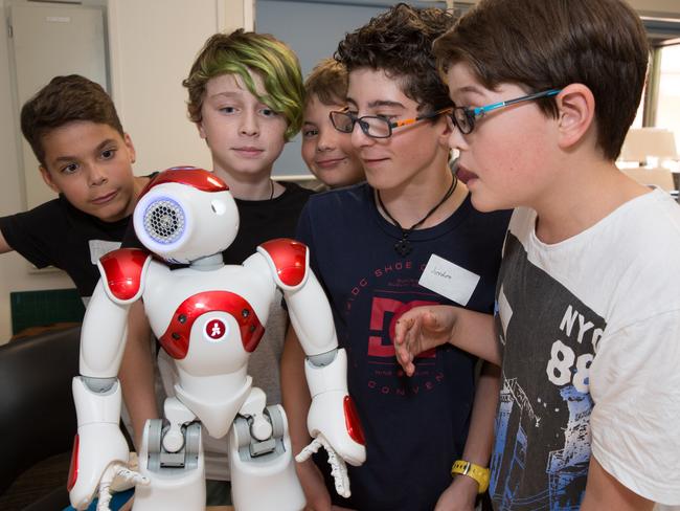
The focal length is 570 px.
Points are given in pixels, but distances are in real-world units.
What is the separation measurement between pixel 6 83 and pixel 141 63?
74cm

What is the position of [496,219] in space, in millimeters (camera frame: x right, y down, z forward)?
(299, -69, 1092)

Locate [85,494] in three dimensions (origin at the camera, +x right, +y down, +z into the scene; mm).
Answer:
(-349, 327, 783)

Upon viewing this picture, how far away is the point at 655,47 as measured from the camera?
4.73 m

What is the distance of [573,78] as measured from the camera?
747 millimetres

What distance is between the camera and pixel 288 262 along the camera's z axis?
88 centimetres

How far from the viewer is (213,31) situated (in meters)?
3.13

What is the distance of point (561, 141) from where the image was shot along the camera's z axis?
77cm

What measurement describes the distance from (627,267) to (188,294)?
1.90 ft

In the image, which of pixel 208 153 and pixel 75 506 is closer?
pixel 75 506

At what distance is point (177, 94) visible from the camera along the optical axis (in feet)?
10.2

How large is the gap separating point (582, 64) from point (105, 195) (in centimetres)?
113

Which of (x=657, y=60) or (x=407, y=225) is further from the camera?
(x=657, y=60)

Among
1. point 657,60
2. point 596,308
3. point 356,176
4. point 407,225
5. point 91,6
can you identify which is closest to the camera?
point 596,308

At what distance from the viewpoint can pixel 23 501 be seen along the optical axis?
254 cm

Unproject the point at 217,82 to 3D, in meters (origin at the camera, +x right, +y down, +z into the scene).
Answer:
(-0.26, -0.36, 1.19)

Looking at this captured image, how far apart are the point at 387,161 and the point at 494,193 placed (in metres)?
0.27

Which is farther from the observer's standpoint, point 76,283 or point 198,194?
point 76,283

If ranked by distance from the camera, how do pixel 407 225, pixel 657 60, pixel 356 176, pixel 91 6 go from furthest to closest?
pixel 657 60
pixel 91 6
pixel 356 176
pixel 407 225

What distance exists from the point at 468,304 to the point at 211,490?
0.66 meters

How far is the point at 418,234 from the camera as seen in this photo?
3.51 ft

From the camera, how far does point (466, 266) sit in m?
1.06

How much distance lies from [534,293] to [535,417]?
7.3 inches
